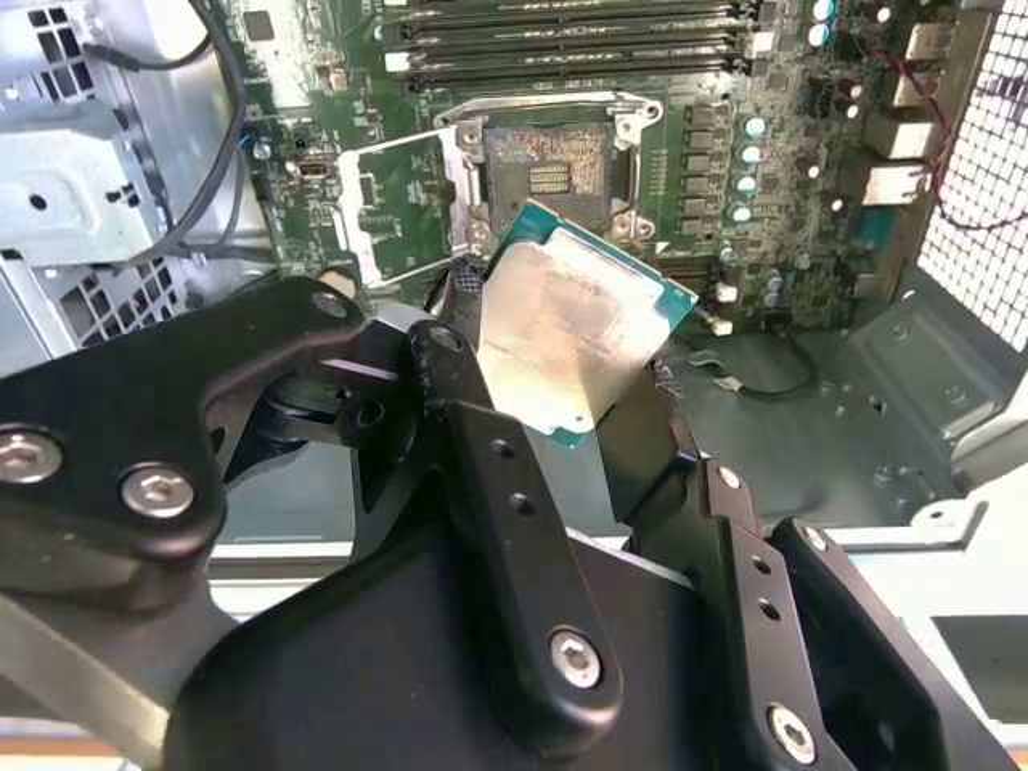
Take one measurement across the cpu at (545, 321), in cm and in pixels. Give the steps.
Actual span ≈ 4.2 cm
Edge pixels: (482, 284), (636, 374)
Span in pixels = √((636 - 482)² + (374 - 284)²) = 178 px
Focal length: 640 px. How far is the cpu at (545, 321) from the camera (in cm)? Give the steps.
Depth = focal length × actual span / span in pixels = 640 × 4.2 / 178 = 15.1 cm
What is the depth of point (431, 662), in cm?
6.2
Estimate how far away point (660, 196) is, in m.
0.306
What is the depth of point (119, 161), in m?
0.223
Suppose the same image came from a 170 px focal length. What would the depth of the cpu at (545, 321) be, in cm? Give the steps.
Depth = focal length × actual span / span in pixels = 170 × 4.2 / 178 = 4.0 cm
